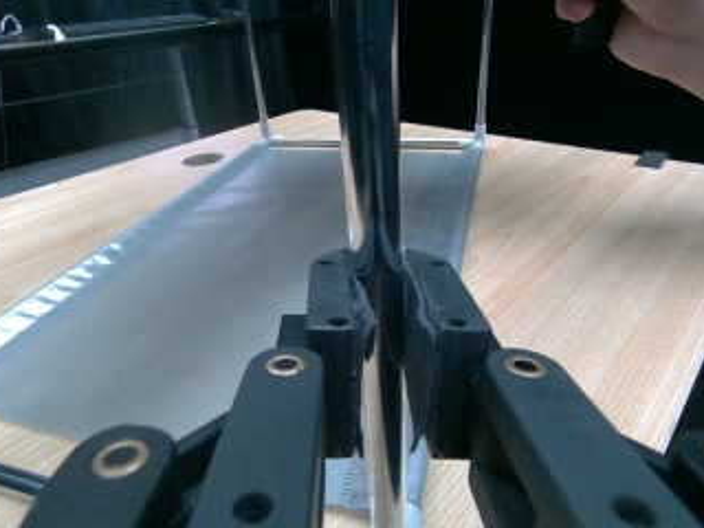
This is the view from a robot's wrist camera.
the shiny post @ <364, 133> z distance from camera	7.9 centimeters
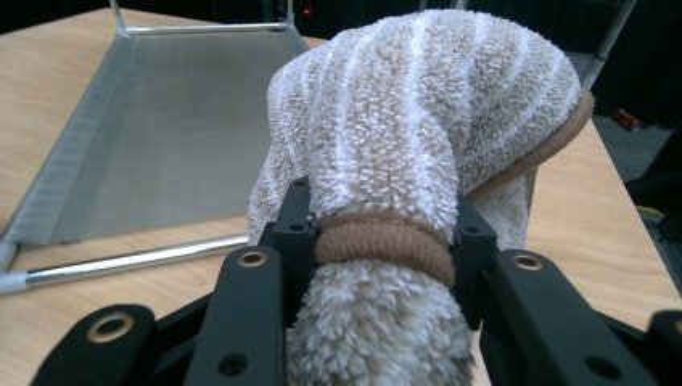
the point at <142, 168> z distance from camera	28.2 centimeters
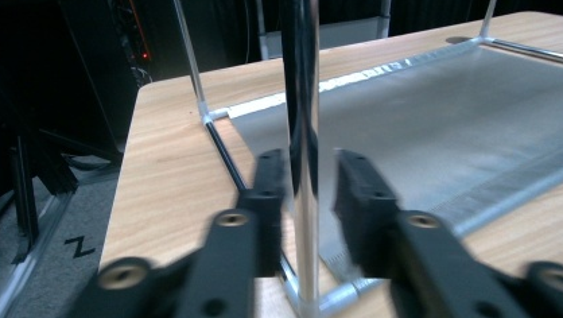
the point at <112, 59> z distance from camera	114.5 centimeters
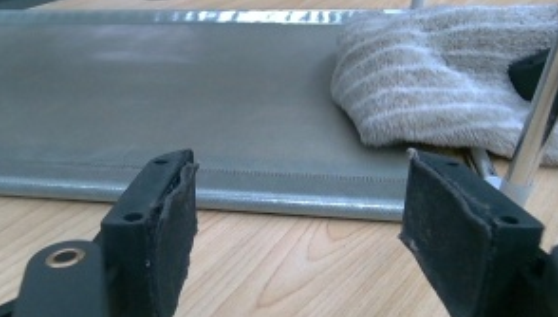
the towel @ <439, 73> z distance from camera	23.1 centimeters
